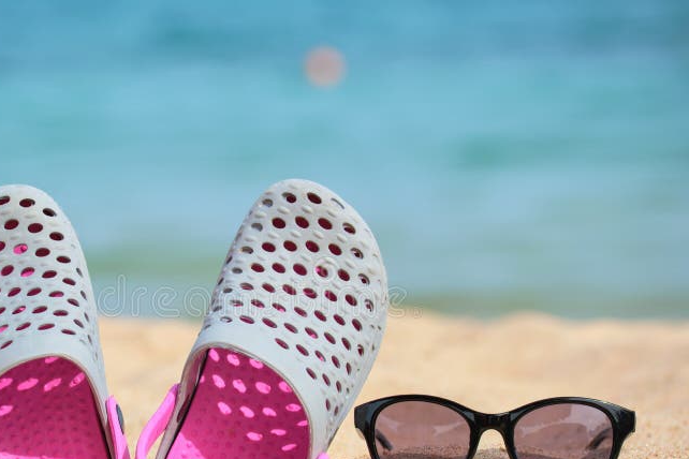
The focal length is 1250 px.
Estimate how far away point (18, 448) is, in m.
0.648
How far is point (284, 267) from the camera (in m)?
0.680
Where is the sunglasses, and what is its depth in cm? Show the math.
Pixel: (523, 433)
Edges: (355, 427), (626, 438)
Size in pixels = √((626 - 355)² + (438 - 427)²) = 271 px
True size ≈ 13.9 cm
Depth = focal length · true size / size in pixels = 1250 · 13.9 / 271 = 64.1 cm
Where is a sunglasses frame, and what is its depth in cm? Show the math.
Pixel: (495, 424)
Edges: (355, 422), (634, 428)
Size in pixels = √((634 - 355)² + (428 - 422)²) = 279 px
True size ≈ 14.3 cm
Depth = focal length · true size / size in pixels = 1250 · 14.3 / 279 = 64.1 cm
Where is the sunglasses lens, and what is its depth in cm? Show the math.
Pixel: (563, 443)
Edges: (514, 444), (613, 442)
Size in pixels = √((613 - 514)² + (444 - 442)²) = 99 px
True size ≈ 5.1 cm
Depth = focal length · true size / size in pixels = 1250 · 5.1 / 99 = 64.4 cm
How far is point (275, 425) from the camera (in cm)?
67.2
